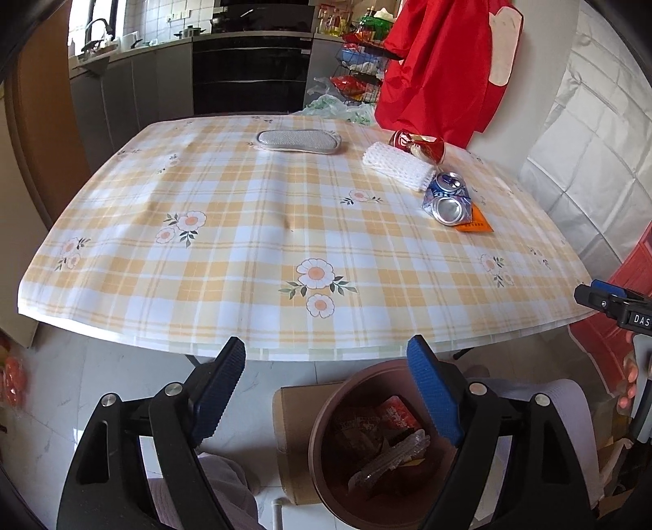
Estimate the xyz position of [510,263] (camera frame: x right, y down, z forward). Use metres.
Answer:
(0.310, -0.011, 0.333)

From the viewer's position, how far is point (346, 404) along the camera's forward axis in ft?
1.234

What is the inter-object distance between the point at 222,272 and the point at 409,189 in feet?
1.083

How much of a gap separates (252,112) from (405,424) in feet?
7.009

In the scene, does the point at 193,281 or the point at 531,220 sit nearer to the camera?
the point at 193,281

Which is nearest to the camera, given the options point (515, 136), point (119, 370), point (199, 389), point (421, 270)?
point (199, 389)

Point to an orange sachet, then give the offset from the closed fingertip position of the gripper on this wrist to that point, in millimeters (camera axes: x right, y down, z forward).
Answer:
(475, 222), offset (242, -112, 214)

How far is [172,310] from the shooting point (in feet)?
0.667

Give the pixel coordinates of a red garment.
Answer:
[440,61]

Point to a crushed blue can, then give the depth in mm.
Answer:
(447, 202), 344 mm

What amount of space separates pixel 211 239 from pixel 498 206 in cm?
56.7

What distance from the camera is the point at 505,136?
1.933 feet

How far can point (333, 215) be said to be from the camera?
320mm

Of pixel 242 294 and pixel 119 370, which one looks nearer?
pixel 242 294

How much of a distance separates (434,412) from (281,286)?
0.188m

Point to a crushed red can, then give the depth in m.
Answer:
[416, 144], 0.384 m

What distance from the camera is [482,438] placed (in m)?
0.047

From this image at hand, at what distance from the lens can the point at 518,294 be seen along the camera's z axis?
0.292m

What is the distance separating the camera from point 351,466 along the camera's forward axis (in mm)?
297

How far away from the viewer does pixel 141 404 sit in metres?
0.061

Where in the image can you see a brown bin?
(326, 440)

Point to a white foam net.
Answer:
(397,165)

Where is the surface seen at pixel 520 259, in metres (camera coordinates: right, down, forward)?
(0.350, -0.020, 0.347)
